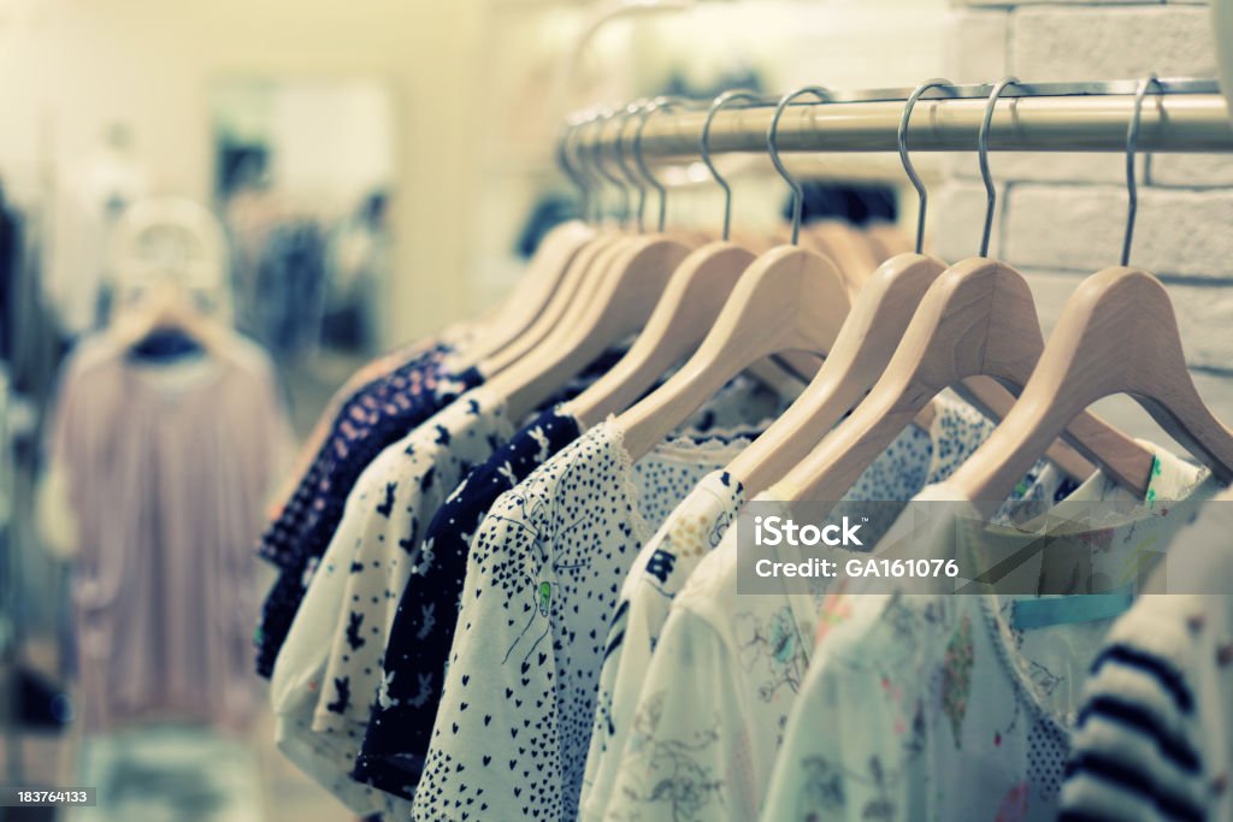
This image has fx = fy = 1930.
At what distance from the camera does the floral print shirt at (438, 611) appear? Answer in a sentence.
The camera sees the floral print shirt at (438, 611) at a depth of 1.21 meters.
Give me the range from the camera to the wooden hanger at (939, 361). Answer in a sentence.
The camera depth at the wooden hanger at (939, 361) is 1.10 meters.
Estimate the camera's range to the surface at (1170, 491). Answer in a sentence.
The camera depth at the surface at (1170, 491) is 1.22 meters.
